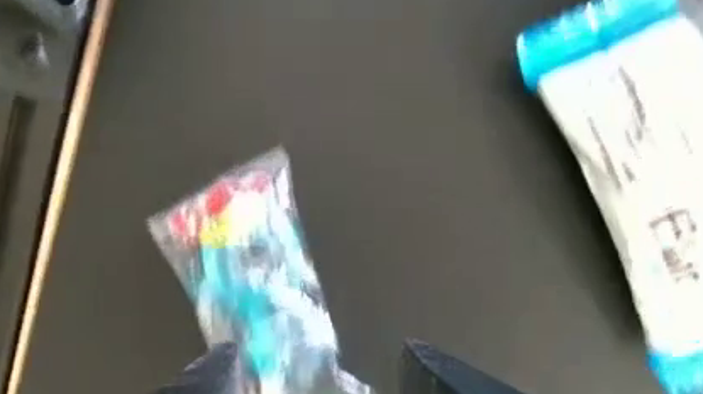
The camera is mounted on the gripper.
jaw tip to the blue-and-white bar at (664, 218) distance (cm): 8.6
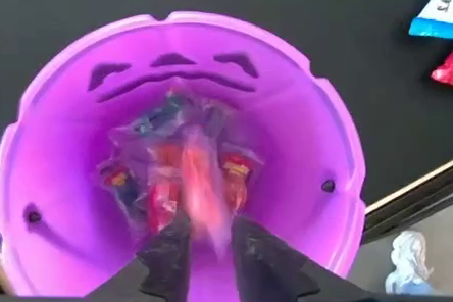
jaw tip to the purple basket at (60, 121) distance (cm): 11.9
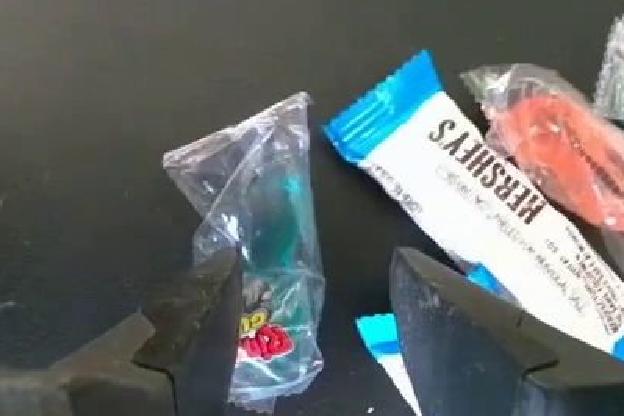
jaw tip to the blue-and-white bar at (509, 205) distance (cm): 4.5
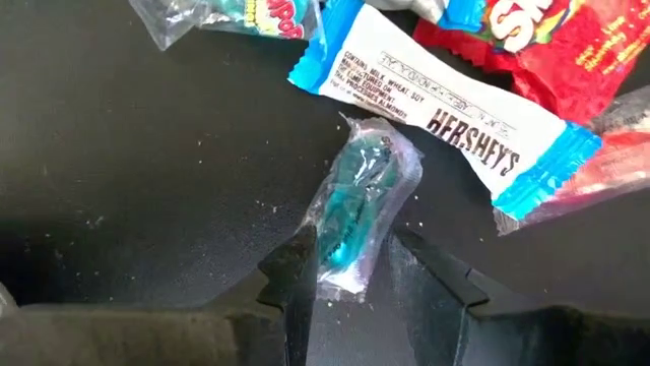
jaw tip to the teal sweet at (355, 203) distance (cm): 1.3
